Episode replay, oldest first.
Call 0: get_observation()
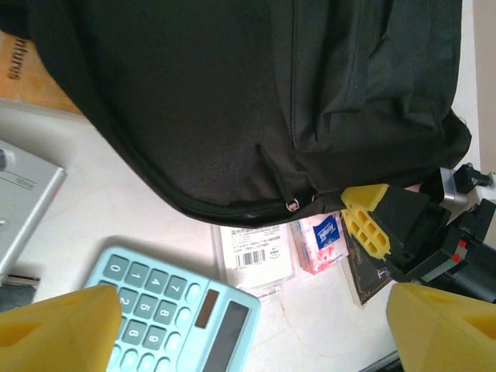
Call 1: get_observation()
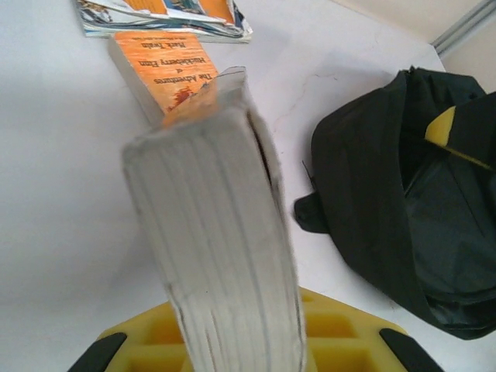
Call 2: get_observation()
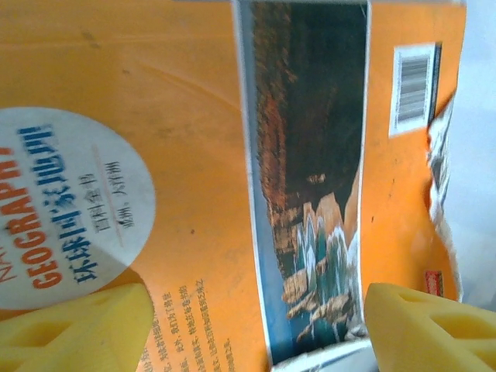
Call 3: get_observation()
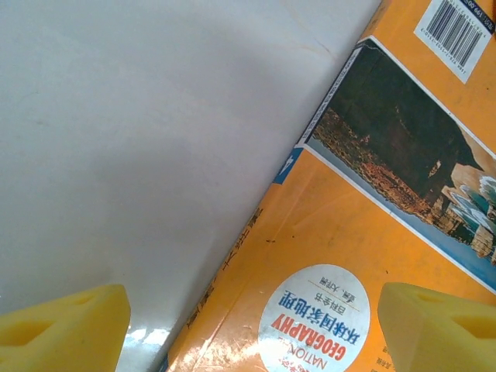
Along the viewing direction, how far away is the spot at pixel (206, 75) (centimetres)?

10.8 cm.

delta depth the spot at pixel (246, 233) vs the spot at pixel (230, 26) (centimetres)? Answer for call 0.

9.3 cm.

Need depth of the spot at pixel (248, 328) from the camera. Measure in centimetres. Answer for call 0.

26.9 cm.

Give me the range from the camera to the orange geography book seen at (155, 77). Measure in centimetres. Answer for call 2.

7.4 cm.

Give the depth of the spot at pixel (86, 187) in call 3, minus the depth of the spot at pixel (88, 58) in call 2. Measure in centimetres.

3.1 cm.

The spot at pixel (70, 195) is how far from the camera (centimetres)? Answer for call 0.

23.7 cm.

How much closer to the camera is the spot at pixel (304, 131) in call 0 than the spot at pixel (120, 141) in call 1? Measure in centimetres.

3.9 cm.

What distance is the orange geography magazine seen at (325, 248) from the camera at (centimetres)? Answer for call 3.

11.7 cm.

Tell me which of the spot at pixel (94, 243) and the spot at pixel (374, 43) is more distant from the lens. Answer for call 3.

The spot at pixel (374, 43).

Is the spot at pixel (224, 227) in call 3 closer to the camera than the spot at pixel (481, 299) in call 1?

Yep.

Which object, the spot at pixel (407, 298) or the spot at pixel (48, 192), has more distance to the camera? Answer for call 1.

The spot at pixel (407, 298).

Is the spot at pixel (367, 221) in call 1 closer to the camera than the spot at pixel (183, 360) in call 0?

Nope.

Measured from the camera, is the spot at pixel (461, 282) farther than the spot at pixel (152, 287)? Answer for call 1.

Yep.

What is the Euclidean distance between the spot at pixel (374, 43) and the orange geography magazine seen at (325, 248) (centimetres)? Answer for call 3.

8.3 cm.

